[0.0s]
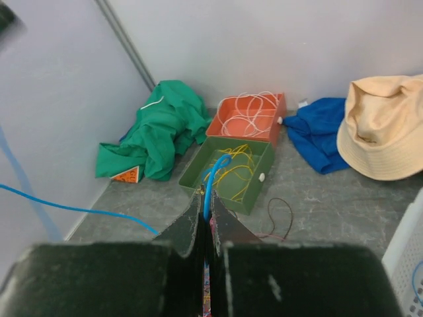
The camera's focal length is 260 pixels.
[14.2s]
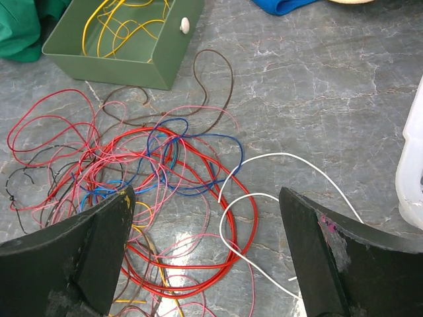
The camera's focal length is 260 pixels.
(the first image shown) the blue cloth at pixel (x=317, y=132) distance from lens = 26.1 inches
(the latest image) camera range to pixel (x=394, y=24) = 13.4 inches
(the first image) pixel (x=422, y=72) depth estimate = 22.9 inches
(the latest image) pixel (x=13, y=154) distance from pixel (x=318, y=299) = 17.6 inches
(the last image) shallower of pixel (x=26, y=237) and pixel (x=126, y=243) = pixel (x=26, y=237)
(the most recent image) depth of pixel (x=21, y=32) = 16.7 inches
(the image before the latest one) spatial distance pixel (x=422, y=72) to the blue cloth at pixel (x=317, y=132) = 10.1 inches
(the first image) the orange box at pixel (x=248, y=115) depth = 32.9 inches
